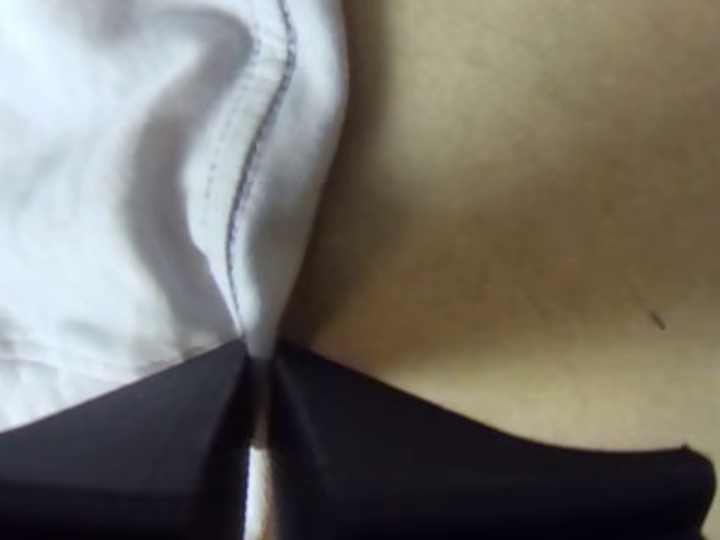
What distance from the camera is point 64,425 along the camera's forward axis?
0.059 metres

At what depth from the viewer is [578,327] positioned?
0.102m

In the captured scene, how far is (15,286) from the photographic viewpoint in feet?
0.393

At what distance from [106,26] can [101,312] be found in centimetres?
5.4

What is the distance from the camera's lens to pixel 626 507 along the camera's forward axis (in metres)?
0.042

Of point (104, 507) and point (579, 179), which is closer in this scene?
point (104, 507)

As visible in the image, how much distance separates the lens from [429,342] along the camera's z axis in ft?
0.359

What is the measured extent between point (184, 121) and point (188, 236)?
20 millimetres

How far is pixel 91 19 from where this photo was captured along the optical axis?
0.314 ft

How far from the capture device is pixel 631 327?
100mm

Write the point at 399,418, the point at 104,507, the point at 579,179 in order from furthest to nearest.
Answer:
the point at 579,179 > the point at 399,418 > the point at 104,507

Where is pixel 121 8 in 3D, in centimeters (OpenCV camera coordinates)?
(-3.9, -4.4, 9.5)

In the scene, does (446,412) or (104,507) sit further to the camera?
(446,412)

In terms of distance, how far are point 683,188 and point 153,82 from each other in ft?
0.286

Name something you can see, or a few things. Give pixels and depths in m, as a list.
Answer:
- shirt (25,102): 0.107 m

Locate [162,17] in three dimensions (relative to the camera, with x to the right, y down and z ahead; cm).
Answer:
(-3.1, -4.1, 9.4)

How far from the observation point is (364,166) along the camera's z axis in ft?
0.334

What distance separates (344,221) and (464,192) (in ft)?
0.067
